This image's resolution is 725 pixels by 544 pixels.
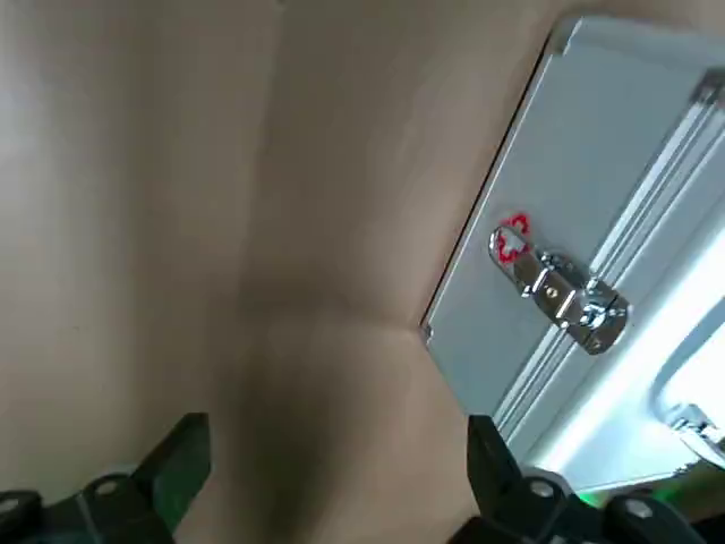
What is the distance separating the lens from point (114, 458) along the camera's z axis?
354 mm

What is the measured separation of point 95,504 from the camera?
9.0cm

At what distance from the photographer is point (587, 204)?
22.4cm

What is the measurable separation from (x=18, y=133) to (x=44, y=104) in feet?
0.064

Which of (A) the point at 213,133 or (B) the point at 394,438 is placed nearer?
(A) the point at 213,133

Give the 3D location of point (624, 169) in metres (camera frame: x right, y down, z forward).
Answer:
(0.123, -0.051, 0.206)

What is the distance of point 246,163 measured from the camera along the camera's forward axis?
249mm

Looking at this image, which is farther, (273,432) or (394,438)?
(394,438)

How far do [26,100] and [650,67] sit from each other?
0.287 m

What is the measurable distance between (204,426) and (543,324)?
18.5 cm

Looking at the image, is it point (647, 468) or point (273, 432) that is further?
point (273, 432)

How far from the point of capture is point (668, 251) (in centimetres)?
18.6

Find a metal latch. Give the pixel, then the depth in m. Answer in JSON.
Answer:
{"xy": [561, 288], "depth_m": 0.224}

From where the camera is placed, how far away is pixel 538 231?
25.2 cm

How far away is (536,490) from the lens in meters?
0.095

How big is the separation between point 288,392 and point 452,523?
1.396 ft

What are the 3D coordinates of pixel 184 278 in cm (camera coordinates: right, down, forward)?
(-11.5, 0.0, 27.9)

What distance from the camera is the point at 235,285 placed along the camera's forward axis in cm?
29.4
